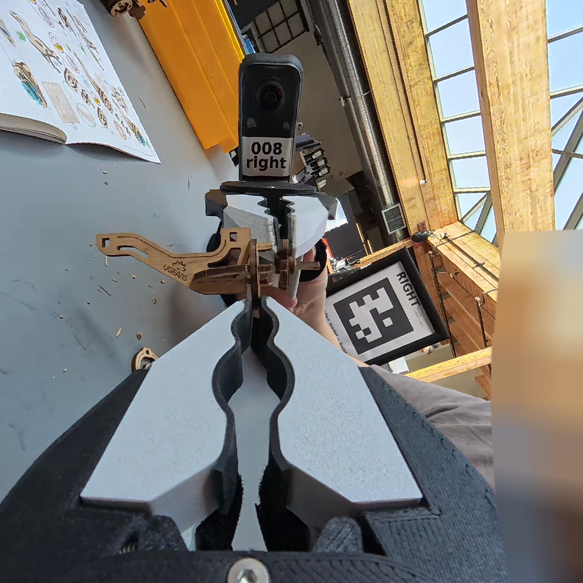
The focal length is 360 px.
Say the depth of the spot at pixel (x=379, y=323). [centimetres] 93.7 cm
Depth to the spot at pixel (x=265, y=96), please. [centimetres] 27.1 cm
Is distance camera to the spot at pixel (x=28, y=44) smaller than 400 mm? Yep
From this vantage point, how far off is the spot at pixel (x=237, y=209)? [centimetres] 20.5 cm
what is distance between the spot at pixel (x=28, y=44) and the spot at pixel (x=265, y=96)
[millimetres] 148 mm
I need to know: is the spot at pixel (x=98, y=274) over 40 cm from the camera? Nope
